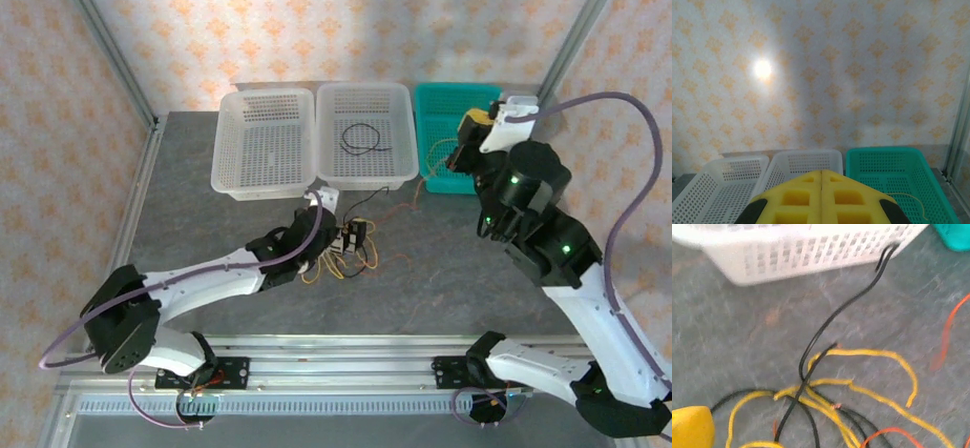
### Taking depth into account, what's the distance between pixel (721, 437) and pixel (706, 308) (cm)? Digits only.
11.8

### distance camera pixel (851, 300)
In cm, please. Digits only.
30.3

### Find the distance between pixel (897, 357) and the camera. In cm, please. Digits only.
28.8

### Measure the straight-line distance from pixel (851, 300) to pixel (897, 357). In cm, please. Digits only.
7.3

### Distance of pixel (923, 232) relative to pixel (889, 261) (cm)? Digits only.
7.7

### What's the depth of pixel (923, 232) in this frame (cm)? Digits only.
37.4

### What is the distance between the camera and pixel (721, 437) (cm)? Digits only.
24.4

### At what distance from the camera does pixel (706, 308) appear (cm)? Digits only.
29.3

